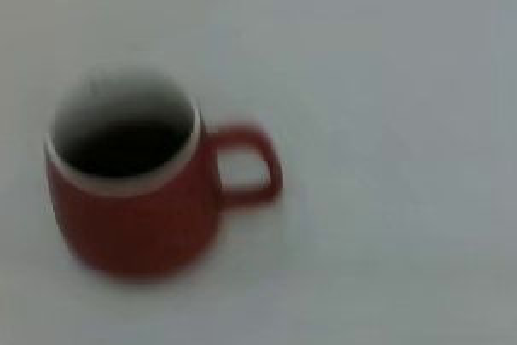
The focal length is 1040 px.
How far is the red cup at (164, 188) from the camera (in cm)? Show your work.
Physical size ≈ 11.2 cm
Opposite edges: (87, 88), (209, 246)
Size in pixels = √((209 - 87)² + (246 - 88)²) = 200 px
Distance from the camera = focal length · physical size / size in pixels = 1040 · 11.2 / 200 = 58.2 cm
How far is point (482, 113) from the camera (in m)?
0.675
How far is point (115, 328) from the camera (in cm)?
58.4
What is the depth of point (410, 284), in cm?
60.3
